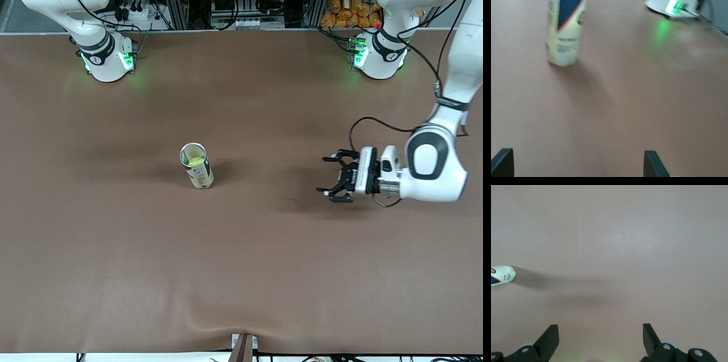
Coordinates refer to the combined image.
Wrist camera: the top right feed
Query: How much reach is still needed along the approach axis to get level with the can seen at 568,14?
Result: 272 millimetres.
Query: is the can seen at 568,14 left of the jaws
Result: Yep.
